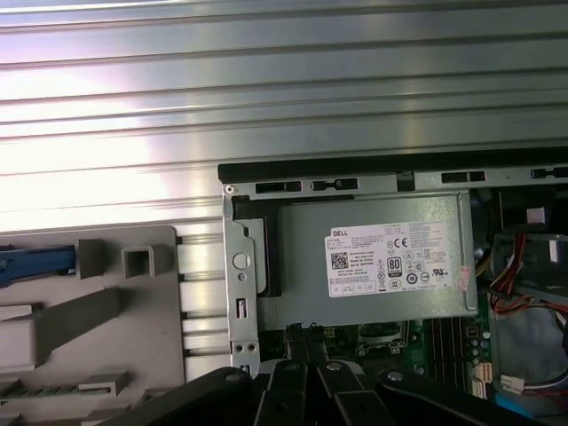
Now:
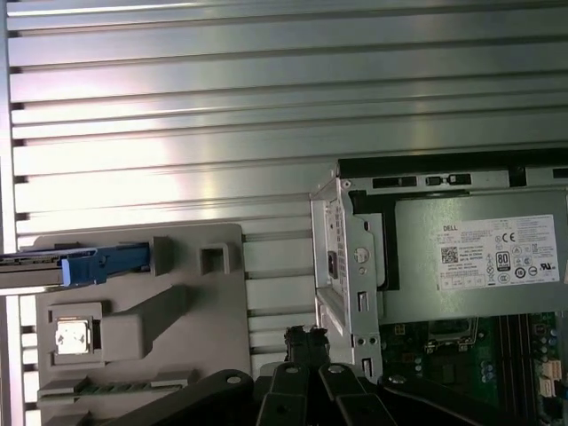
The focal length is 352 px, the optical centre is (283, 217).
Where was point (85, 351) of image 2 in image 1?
hidden
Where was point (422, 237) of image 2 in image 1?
[311, 242]
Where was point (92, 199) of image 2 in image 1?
[26, 201]
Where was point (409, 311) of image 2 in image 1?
[298, 318]
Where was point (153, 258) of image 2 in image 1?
[79, 261]
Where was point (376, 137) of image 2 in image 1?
[312, 138]
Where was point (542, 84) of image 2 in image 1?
[481, 85]
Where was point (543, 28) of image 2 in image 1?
[481, 29]
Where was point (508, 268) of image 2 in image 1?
[400, 274]
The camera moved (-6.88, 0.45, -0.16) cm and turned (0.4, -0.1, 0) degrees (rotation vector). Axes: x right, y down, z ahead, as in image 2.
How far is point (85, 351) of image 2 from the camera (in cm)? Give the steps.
Match in image 1: hidden, so can't triangulate
Depth by eye ≈ 34.7 cm
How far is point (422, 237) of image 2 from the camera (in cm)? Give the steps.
Match in image 1: (311, 242)
Lens distortion: small
Corrected for the turn = (311, 242) rotated by (-0.4, 0.1, 0) degrees = (312, 244)
Disparity in x = 312 − 422 = -110 px
Pixels from centre = 312 − 283 = 29 px
Depth = (focal length × move right − pixels from centre × move ahead) / disparity = (352 × (-6.88) − 29 × (-0.16)) / (-110) = (-2421.76 − (-4.64)) / (-110) = -2417.12 / (-110) = 22.0 cm
